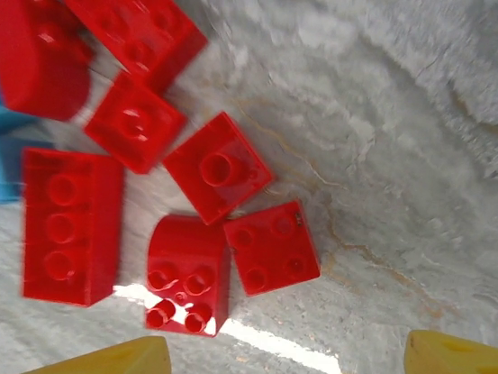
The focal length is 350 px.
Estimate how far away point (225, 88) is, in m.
0.154
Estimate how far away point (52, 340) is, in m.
0.176
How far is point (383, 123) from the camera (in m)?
0.148
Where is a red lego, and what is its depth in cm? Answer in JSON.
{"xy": [75, 189], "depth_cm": 14.4}
